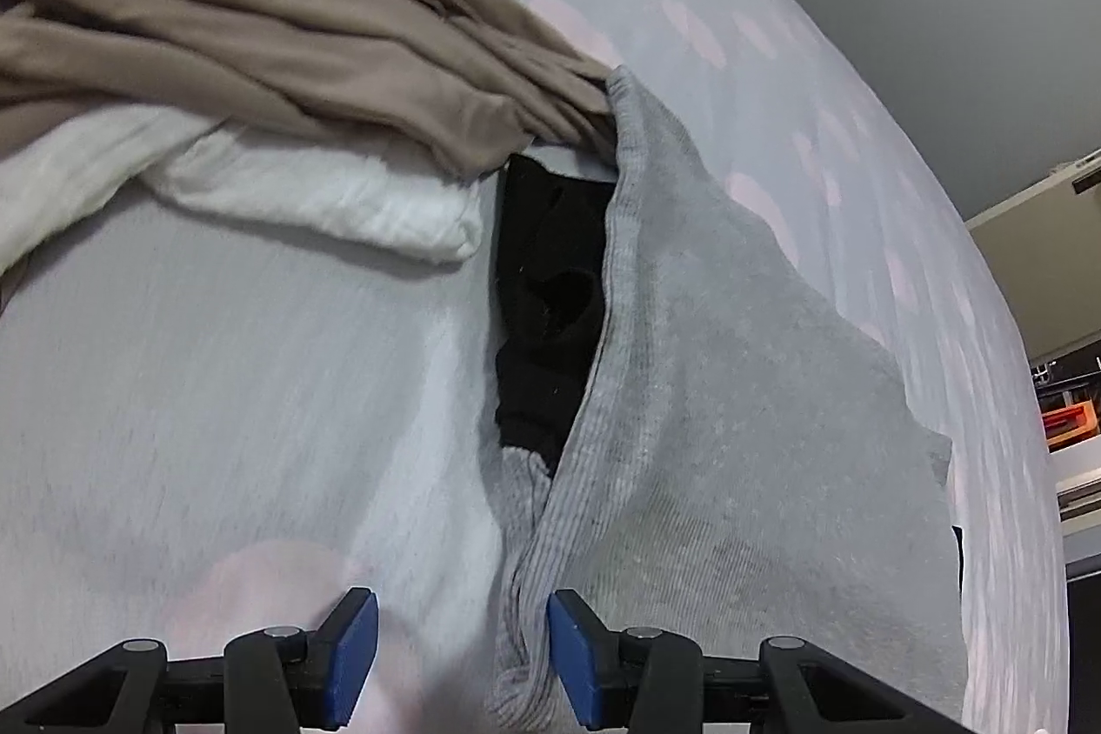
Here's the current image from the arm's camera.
- With respect to the grey garment at (750, 481), is the black garment at (551, 238) on the right or the left as seen in the photo?
- Left.
- Using the black garment at (551, 238) as the anchor, which vertical direction in the image is the grey garment at (750, 481)? Answer up or down.
- Down.
- Robot gripper fingers open to 20 millimetres: is the black garment at (551, 238) too wide to fit between them?
- Yes.
